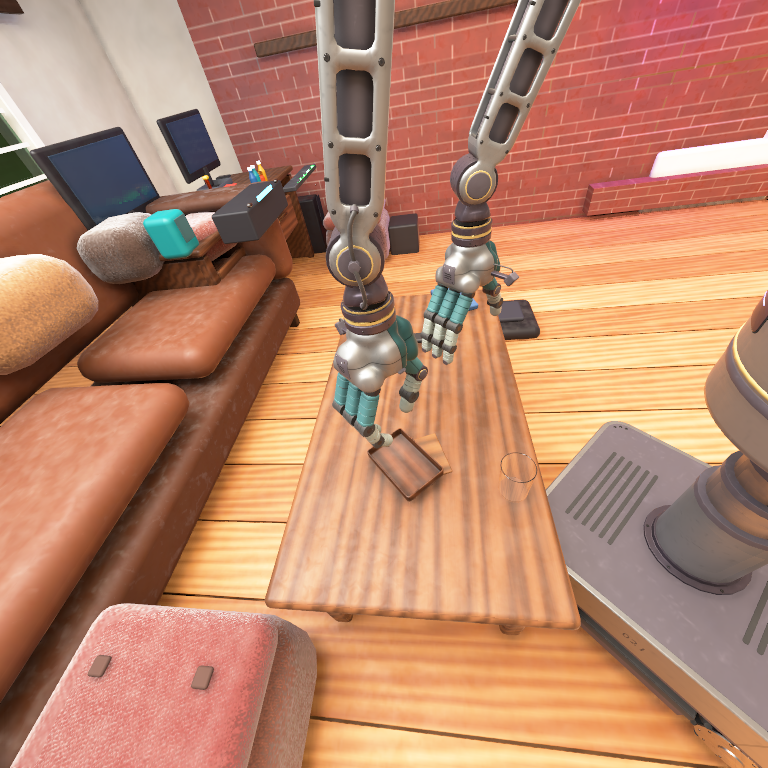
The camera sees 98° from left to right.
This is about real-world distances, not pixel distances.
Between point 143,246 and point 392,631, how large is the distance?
1.801 metres

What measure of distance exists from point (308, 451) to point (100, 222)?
153.3 cm

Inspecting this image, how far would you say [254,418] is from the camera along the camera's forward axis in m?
1.715

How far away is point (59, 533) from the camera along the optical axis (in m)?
0.824

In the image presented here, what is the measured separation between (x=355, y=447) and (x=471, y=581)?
17.37 inches

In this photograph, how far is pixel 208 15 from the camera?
217.5 centimetres

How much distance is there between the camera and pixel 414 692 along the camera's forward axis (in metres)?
0.903

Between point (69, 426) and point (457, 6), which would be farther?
point (457, 6)

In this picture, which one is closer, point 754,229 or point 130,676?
point 130,676

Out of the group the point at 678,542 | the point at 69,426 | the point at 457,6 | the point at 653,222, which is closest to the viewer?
the point at 678,542

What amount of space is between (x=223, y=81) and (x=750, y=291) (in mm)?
3642

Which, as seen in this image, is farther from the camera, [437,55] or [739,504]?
[437,55]

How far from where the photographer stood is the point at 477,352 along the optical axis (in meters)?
1.174

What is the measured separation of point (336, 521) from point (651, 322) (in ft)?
6.416

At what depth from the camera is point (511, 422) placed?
0.946 meters

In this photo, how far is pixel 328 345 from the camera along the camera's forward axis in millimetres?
2067

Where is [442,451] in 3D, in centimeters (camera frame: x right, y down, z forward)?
(15.8, 18.3, 90.5)

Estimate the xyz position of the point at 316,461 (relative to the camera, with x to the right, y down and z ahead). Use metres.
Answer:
(-0.191, 0.220, 0.948)

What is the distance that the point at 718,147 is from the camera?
240.5 cm

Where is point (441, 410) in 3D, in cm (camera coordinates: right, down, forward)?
(17.4, 8.0, 101.3)

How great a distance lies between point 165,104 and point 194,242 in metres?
2.630

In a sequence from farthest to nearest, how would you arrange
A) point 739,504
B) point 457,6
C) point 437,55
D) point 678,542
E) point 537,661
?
1. point 437,55
2. point 457,6
3. point 537,661
4. point 678,542
5. point 739,504

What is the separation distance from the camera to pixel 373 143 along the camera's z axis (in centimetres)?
34.9
